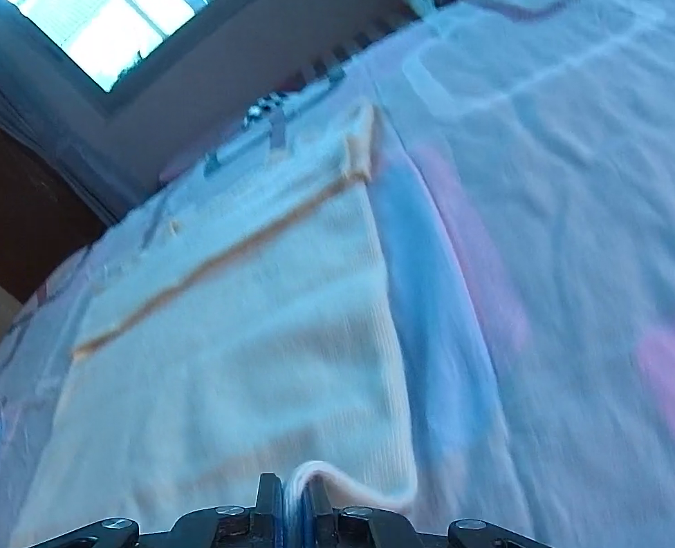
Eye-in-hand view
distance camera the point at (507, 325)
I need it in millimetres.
The camera is 235 mm from the point at (507, 325).

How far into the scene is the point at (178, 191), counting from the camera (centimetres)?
Maybe 78.1 cm.

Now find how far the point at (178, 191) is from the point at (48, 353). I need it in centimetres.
Best guess: 31.9 cm.

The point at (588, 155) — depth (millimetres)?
Somewhere near 285 mm.

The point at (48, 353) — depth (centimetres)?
I'd estimate 64.3 cm.

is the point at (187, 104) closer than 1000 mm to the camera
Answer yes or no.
No

